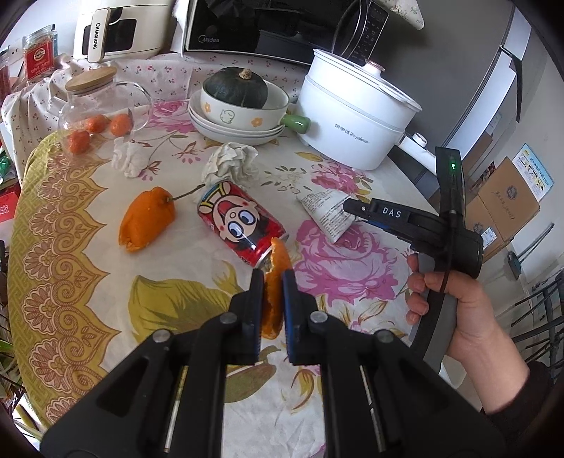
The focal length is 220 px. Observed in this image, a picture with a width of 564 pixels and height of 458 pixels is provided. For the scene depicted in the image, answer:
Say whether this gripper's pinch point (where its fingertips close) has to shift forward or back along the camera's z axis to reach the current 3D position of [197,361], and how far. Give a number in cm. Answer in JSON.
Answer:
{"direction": "back", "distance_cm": 7.8}

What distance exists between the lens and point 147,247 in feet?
0.645

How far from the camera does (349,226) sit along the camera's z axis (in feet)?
0.968

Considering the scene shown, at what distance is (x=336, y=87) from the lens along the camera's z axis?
0.925 feet

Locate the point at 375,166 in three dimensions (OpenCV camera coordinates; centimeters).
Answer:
(20.6, -11.1, 39.1)

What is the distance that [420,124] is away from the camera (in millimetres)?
489

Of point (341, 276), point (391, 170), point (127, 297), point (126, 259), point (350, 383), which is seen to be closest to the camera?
point (350, 383)

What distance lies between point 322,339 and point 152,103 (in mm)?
460

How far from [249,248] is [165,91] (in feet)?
1.287

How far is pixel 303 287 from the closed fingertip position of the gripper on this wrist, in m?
0.104

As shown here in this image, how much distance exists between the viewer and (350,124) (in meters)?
0.308

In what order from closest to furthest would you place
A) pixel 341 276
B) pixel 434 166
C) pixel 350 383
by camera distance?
1. pixel 350 383
2. pixel 341 276
3. pixel 434 166

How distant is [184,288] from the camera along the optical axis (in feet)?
0.609

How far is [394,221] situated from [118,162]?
1.046ft

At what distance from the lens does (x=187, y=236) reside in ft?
0.718

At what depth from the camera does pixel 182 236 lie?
217 millimetres

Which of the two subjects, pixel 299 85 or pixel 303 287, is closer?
pixel 303 287

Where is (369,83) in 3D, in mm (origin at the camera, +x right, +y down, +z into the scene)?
(142, -202, 246)

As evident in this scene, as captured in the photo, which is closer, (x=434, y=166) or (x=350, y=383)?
(x=350, y=383)

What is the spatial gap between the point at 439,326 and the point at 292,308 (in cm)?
16.1

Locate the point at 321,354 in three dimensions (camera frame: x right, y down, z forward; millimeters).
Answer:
(17, 46, 64)

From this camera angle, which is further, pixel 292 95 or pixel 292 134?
pixel 292 95

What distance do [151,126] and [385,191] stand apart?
458mm

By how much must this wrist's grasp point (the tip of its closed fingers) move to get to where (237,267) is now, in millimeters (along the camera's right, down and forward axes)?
(-35, 12, 84)

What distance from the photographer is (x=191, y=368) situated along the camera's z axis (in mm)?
49

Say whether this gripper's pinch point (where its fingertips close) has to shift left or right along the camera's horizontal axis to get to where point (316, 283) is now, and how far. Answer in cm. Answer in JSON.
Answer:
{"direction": "right", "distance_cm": 4.9}

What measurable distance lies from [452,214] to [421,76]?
1.938 feet
